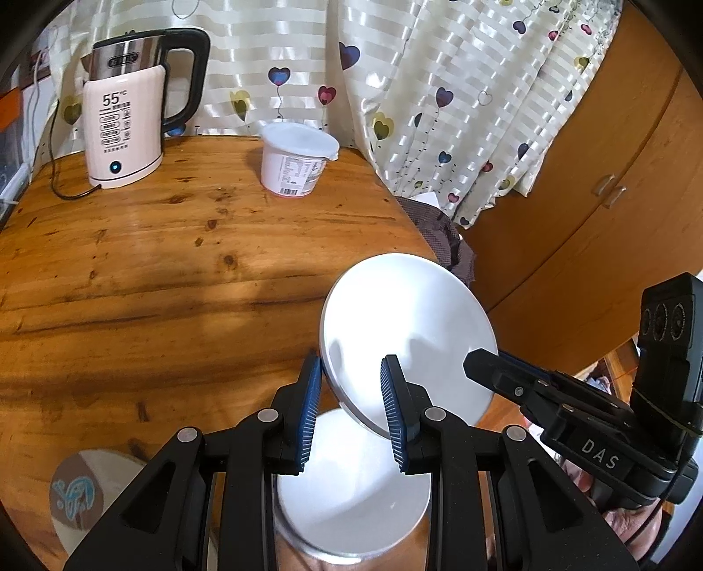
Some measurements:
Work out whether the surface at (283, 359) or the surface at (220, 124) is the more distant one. the surface at (220, 124)
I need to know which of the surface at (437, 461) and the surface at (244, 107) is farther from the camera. the surface at (244, 107)
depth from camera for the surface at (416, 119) about 0.543 meters
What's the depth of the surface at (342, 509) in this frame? about 0.166 meters
